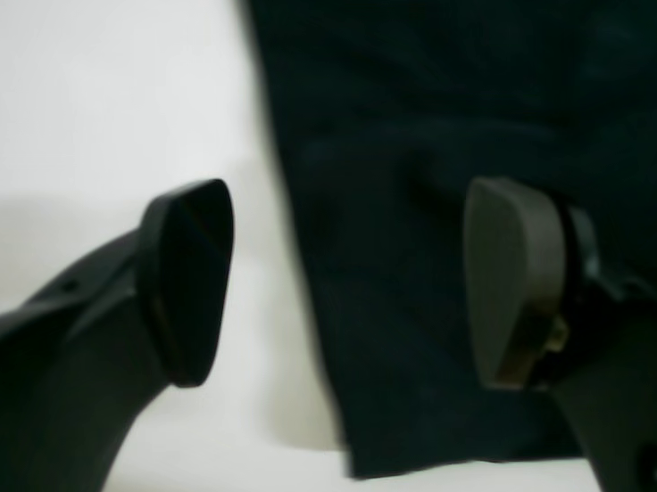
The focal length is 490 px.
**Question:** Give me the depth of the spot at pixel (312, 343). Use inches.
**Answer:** 7.7in

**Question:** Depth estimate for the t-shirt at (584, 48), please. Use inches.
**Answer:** 6.1in

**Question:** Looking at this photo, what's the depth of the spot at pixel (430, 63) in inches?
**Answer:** 6.7in

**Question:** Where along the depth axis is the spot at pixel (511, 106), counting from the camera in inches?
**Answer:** 6.5in

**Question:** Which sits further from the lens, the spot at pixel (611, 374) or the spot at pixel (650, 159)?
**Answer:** The spot at pixel (650, 159)

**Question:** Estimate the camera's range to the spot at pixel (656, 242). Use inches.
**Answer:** 6.3in

